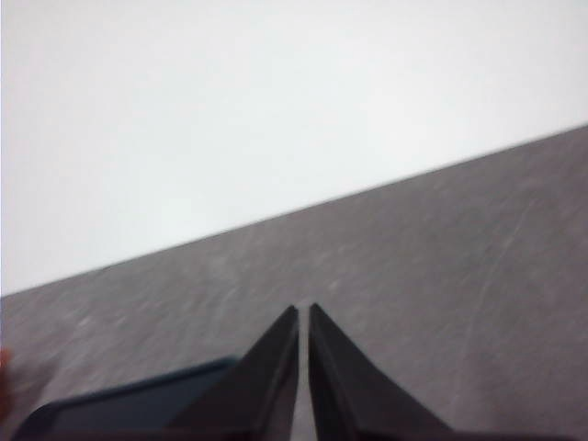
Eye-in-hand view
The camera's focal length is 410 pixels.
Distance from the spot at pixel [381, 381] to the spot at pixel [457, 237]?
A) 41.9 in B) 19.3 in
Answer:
B) 19.3 in
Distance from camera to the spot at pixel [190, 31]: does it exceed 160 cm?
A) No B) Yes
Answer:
A) No
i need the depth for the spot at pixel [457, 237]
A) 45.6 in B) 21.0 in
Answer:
B) 21.0 in
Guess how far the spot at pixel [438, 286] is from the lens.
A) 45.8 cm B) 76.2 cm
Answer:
A) 45.8 cm
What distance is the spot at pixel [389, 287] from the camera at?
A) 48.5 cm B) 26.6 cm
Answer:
A) 48.5 cm
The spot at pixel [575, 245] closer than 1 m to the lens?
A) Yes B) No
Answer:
A) Yes
